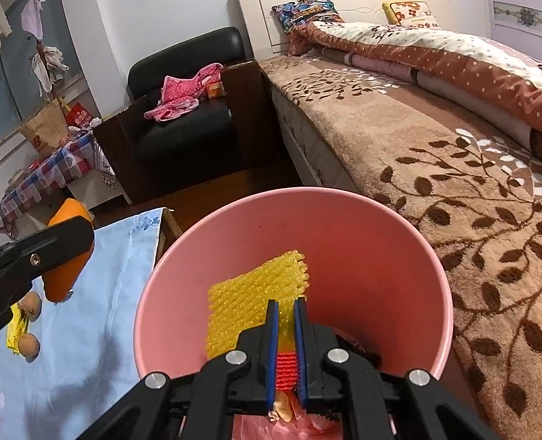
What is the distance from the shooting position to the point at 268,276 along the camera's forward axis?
144 millimetres

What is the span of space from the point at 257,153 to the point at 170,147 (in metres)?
0.435

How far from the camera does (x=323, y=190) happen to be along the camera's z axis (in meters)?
0.228

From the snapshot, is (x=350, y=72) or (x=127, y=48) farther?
(x=127, y=48)

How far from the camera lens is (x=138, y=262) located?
0.263 metres

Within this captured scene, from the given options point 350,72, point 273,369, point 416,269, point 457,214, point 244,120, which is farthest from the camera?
point 244,120

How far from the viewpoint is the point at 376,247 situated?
0.212 meters

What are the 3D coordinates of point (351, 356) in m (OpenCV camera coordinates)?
(0.026, 0.043, 0.072)

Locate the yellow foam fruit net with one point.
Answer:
[255, 293]

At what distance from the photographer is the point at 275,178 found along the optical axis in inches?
47.93

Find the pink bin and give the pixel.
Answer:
[416, 259]

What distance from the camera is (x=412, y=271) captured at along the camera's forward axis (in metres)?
0.173

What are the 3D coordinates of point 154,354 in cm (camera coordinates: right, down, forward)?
(-8.5, 9.4, 15.5)

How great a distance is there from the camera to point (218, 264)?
0.245 m

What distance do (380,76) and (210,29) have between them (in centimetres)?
141.4

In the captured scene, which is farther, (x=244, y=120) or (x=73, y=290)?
(x=244, y=120)

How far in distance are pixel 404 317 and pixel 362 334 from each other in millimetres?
106

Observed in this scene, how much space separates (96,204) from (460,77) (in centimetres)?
182.4

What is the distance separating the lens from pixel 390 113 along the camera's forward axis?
1.235ft
